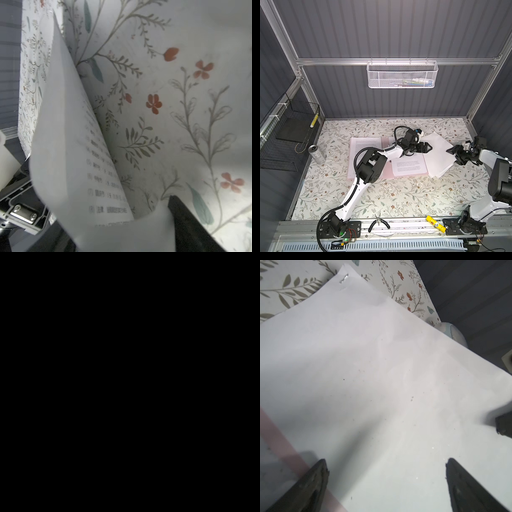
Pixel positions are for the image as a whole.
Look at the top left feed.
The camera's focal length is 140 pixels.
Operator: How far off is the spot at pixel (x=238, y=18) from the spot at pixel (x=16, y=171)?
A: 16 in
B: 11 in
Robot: B: 11 in
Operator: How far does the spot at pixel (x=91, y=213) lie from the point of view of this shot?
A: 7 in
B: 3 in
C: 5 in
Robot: B: 3 in
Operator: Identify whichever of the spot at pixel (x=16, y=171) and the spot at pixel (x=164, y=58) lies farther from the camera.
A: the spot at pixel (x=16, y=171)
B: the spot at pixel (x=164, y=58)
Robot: A: the spot at pixel (x=16, y=171)
